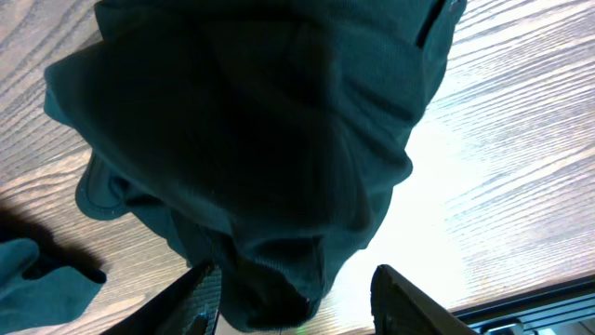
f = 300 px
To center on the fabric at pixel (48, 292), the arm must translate left.
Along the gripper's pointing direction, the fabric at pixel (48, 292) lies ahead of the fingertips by 11.8 cm.
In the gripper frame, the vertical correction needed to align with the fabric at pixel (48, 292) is 14.3 cm down.
